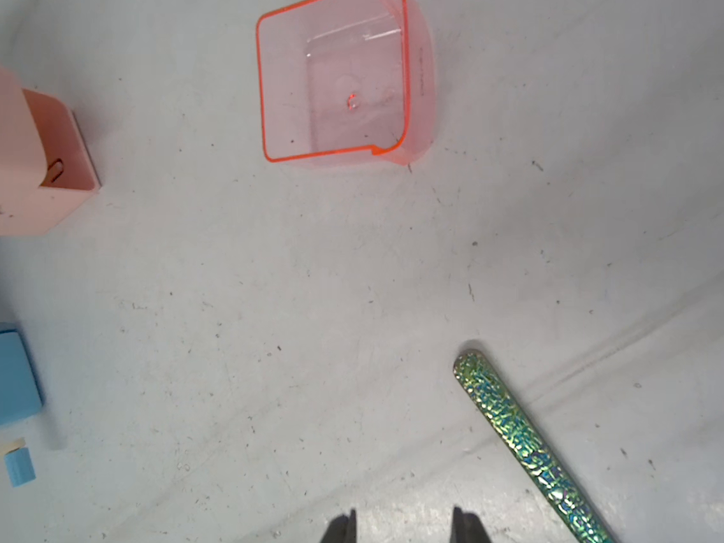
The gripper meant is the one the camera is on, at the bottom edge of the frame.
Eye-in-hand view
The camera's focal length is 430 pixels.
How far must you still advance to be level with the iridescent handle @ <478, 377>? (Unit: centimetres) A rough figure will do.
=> About 7 centimetres along the axis.
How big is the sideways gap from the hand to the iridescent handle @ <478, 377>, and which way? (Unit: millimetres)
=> It comes to 28 millimetres to the right.
